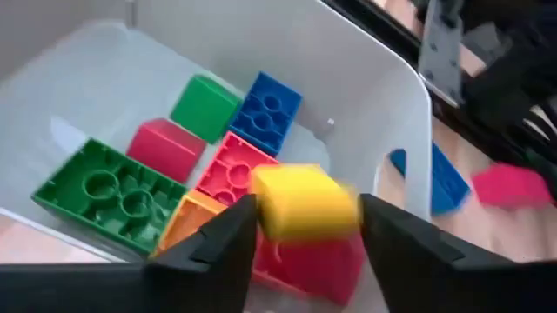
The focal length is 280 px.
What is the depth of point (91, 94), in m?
0.15
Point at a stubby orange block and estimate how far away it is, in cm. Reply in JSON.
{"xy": [197, 209], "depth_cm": 11.5}
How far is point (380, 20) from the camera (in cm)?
29.4
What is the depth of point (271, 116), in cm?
16.5
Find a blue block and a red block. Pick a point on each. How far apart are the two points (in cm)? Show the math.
Blue block: pixel (262, 121), depth ≈ 16.4 cm
Red block: pixel (167, 148), depth ≈ 13.9 cm
Gap across the image ≈ 4.8 cm
Depth gap = 16.4 - 13.9 = 2.5 cm
Total distance = sqrt(gap across the image^2 + depth gap^2) = sqrt(4.8^2 + 2.5^2) = 5.4 cm
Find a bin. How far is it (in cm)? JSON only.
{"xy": [103, 56], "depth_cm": 15.9}
